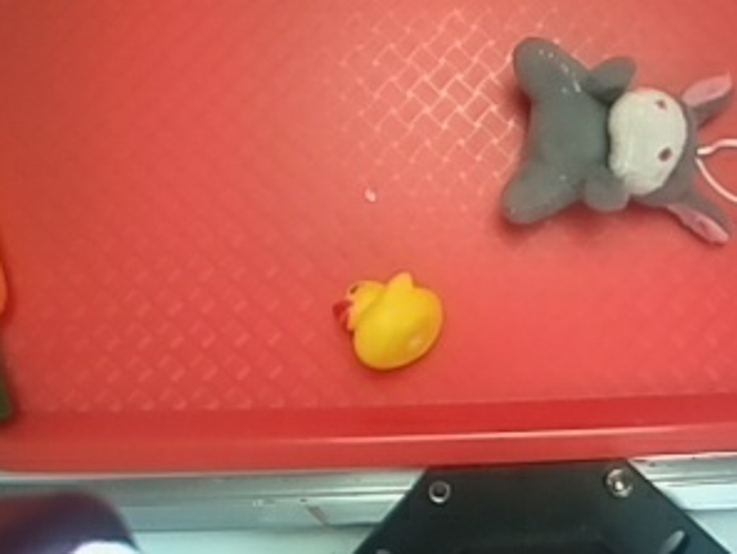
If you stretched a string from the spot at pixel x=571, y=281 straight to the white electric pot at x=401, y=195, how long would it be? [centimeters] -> not visible
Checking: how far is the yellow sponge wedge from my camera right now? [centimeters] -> not visible
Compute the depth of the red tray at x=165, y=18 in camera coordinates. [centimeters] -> 30.0 centimetres
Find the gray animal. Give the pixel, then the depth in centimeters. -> x=614, y=132, 24.8 centimetres
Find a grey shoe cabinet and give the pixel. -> no grey shoe cabinet in view
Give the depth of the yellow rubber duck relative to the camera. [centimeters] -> 26.5 centimetres
